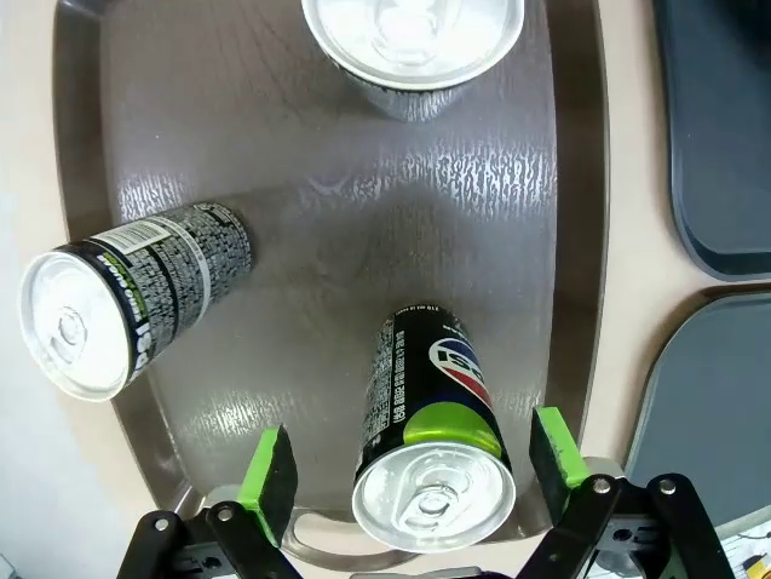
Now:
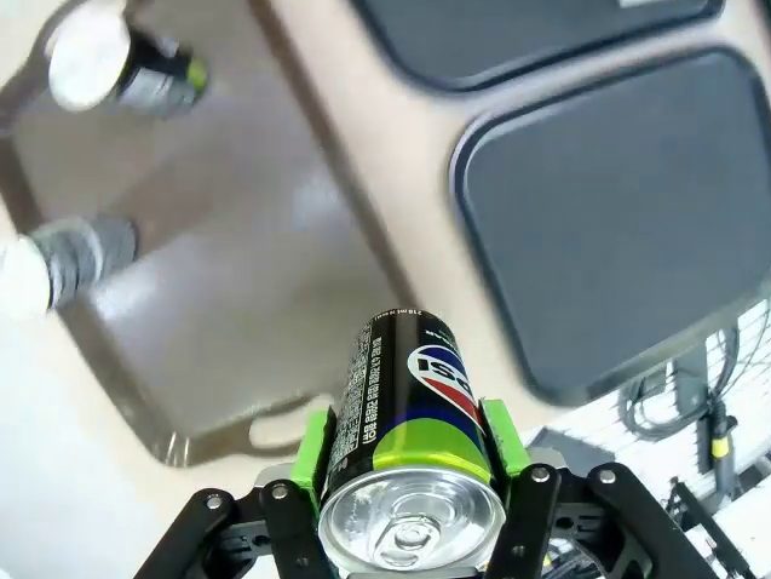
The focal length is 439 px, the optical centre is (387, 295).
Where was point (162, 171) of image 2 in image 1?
[326, 190]
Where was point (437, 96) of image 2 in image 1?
[685, 256]
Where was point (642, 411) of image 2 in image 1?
hidden
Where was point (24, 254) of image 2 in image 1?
[90, 294]
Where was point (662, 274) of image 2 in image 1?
[741, 477]
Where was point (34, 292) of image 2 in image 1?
[92, 360]
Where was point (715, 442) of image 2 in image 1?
out of view
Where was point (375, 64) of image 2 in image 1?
[649, 193]
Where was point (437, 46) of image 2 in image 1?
[710, 205]
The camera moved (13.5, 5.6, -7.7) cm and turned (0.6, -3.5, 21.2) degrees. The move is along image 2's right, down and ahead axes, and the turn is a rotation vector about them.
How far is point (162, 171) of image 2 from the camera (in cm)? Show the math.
Match in image 1: (326, 190)
Lens distortion: too large to triangulate
Depth ≈ 29.3 cm
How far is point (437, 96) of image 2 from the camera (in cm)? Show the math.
Match in image 1: (685, 256)
Lens distortion: too large to triangulate
Depth ≈ 28.7 cm
